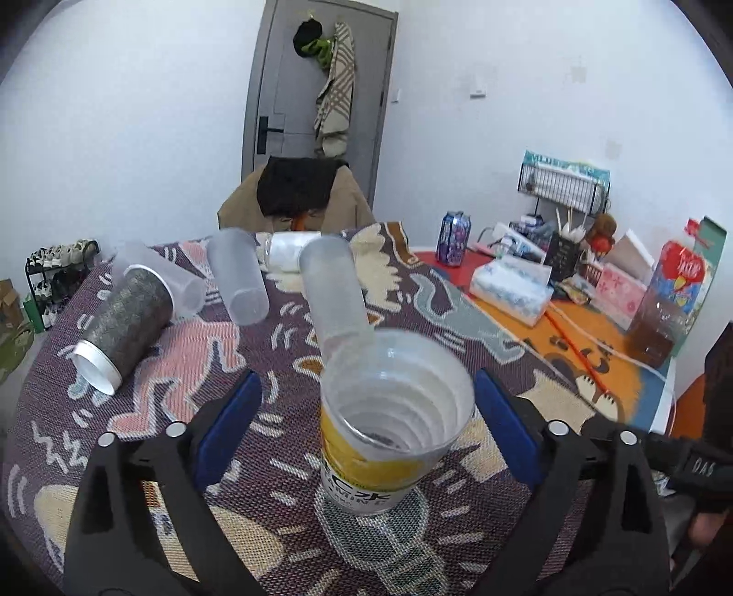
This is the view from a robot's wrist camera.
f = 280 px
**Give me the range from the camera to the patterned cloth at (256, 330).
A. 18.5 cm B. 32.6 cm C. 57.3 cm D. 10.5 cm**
B

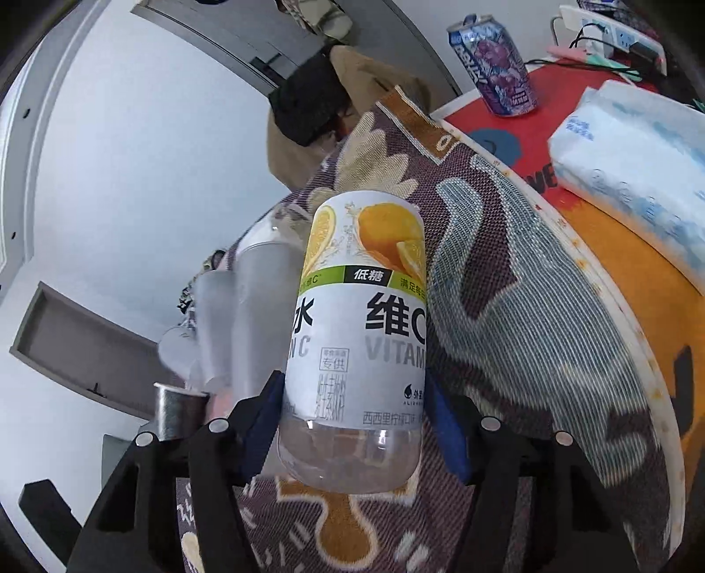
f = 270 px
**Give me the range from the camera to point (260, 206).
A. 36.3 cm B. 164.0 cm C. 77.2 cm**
B

